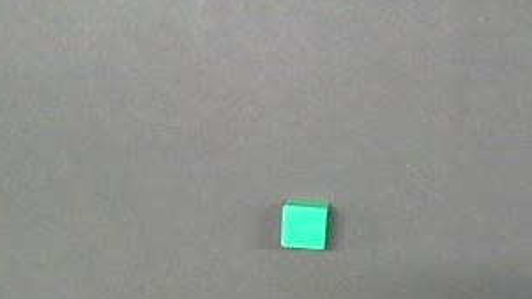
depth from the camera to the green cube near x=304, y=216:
57.9 centimeters
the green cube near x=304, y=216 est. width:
3.9 centimeters
